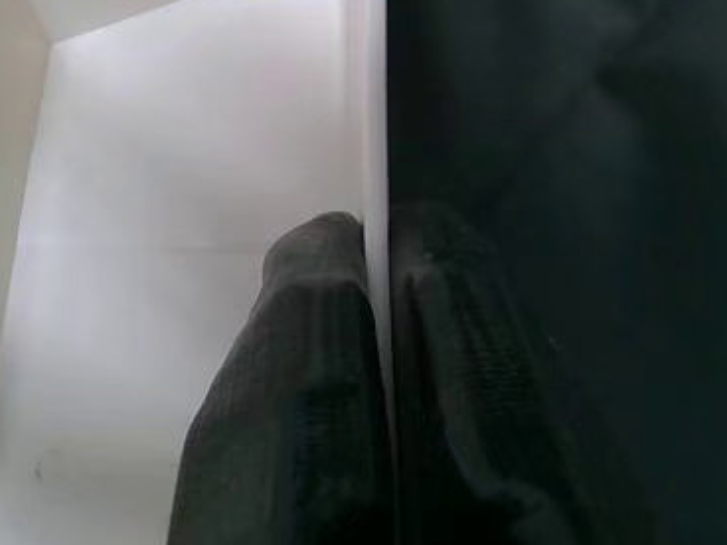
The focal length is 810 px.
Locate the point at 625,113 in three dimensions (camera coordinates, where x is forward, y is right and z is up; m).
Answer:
(0.153, 0.049, 0.030)

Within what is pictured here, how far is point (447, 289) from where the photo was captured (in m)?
0.070

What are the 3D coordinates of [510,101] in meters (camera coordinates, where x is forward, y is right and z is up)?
(0.153, 0.028, 0.033)

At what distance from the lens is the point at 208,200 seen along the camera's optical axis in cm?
13.9

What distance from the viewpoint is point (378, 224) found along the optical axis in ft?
0.269

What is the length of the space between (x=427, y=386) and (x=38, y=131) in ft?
0.348

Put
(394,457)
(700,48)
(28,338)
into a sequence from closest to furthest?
(394,457)
(28,338)
(700,48)

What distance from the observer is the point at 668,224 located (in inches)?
5.70

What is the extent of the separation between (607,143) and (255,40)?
6.9 cm

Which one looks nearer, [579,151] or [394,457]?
[394,457]

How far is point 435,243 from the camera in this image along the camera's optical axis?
7.6cm

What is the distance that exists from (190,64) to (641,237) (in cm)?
8.8

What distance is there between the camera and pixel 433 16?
6.28 inches

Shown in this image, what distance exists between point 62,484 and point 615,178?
106mm

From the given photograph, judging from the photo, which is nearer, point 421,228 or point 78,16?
point 421,228

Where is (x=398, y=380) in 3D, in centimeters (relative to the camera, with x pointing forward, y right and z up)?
(7.1, 0.3, -0.9)

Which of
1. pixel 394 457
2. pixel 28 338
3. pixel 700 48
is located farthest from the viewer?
pixel 700 48

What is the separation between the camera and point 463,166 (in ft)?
0.480

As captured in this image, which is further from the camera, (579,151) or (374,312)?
(579,151)

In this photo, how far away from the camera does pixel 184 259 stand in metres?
0.135

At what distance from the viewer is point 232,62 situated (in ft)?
0.488

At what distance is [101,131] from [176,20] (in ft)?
0.091
